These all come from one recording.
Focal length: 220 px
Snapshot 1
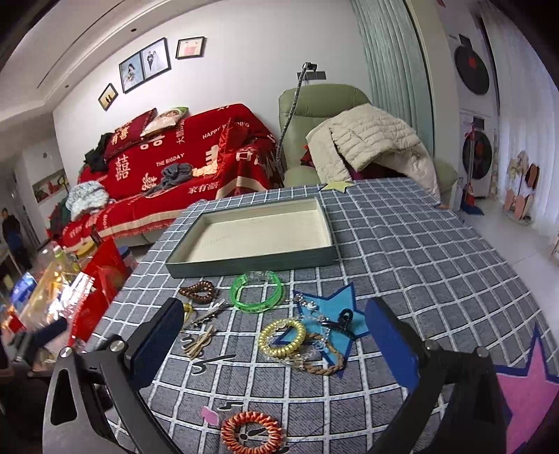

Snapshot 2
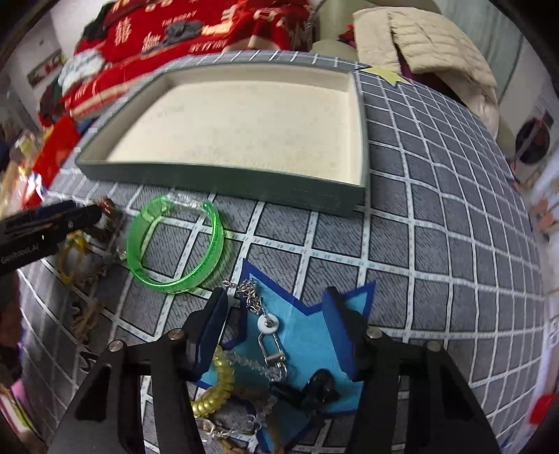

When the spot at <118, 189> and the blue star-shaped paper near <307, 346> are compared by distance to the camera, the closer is the blue star-shaped paper near <307, 346>.
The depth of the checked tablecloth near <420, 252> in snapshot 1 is 30 cm.
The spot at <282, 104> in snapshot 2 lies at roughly 21 cm from the camera.
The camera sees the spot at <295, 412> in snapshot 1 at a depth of 15 cm.
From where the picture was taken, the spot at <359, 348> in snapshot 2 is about 7 cm away.
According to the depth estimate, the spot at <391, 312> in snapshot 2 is 12 cm from the camera.
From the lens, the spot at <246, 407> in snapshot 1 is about 16 cm away.
